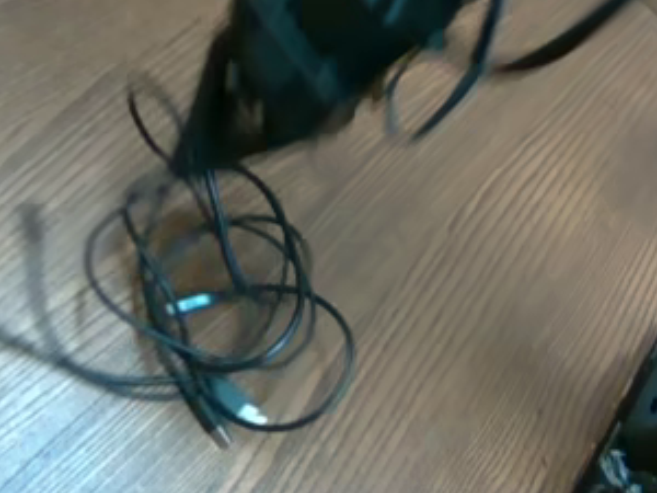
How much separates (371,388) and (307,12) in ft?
1.002

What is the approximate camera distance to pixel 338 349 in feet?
1.739

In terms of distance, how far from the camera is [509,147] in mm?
694

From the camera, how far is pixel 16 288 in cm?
45.9

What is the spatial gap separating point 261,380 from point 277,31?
0.274 m

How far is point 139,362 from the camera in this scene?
0.468 meters

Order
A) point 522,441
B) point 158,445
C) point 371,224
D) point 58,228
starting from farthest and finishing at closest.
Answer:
point 371,224
point 522,441
point 58,228
point 158,445

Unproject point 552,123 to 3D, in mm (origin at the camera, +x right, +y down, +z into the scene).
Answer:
(223, -123, 734)

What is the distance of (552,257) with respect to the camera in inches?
25.64

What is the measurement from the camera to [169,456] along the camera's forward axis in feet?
1.472

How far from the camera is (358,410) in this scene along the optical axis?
0.514m

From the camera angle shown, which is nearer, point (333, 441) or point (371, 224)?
point (333, 441)

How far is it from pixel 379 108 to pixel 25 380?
0.386m

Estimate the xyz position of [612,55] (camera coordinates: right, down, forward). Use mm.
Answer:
(316, -214, 825)

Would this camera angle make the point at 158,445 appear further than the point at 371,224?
No

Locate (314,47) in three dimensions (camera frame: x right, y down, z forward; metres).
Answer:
(-0.007, -0.084, 0.301)

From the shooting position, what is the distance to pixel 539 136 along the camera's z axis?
0.717m

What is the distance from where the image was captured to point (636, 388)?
1.969ft

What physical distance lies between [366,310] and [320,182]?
0.114 meters

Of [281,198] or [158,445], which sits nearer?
[158,445]

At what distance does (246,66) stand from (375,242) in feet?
0.968

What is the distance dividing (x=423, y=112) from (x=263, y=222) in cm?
21.2

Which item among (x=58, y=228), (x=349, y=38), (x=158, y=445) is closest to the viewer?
(x=349, y=38)
